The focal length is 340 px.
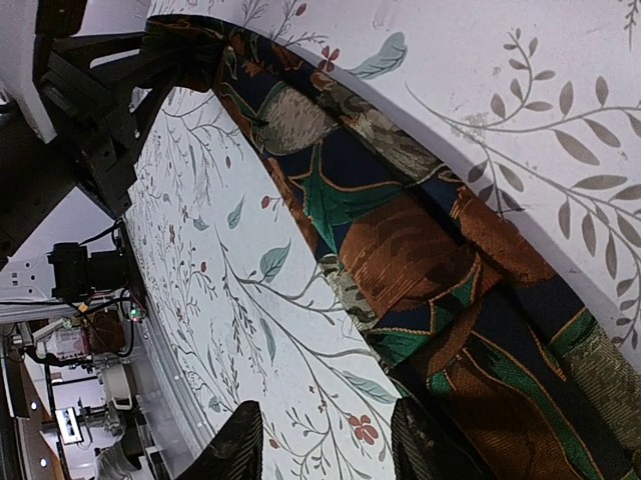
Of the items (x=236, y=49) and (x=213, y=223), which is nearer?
(x=236, y=49)

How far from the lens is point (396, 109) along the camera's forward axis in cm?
10.5

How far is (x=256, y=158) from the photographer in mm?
172

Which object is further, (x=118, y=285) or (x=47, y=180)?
(x=118, y=285)

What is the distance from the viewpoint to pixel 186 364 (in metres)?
0.308

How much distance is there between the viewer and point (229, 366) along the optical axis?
8.76 inches

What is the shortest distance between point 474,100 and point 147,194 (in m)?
0.389

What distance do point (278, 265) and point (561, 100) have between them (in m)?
0.135

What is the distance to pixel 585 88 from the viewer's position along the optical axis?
0.060 m

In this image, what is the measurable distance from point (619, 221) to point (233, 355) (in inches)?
8.58

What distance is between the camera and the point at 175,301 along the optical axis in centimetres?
30.9

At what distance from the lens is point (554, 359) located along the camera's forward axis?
2.61 inches

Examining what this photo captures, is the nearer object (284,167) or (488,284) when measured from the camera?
(488,284)

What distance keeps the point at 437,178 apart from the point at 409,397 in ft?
0.211

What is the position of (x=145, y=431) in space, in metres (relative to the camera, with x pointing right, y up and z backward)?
(-0.447, -0.493, -0.691)

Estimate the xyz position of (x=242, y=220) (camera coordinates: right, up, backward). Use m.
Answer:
(-0.044, 0.009, -0.188)

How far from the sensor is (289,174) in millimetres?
130
